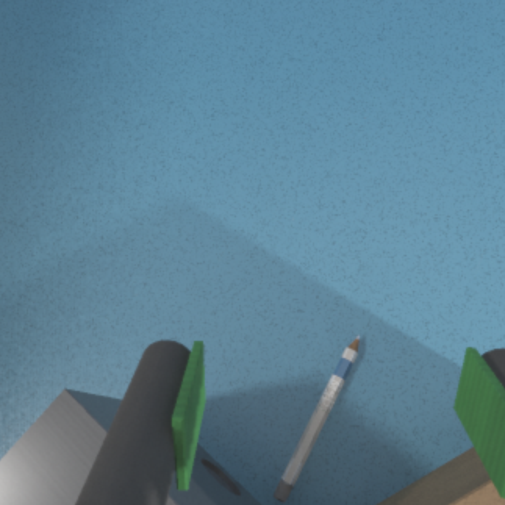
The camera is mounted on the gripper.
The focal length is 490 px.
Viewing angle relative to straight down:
23°
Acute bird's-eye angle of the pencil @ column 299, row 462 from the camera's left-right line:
61°
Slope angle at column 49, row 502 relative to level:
0°
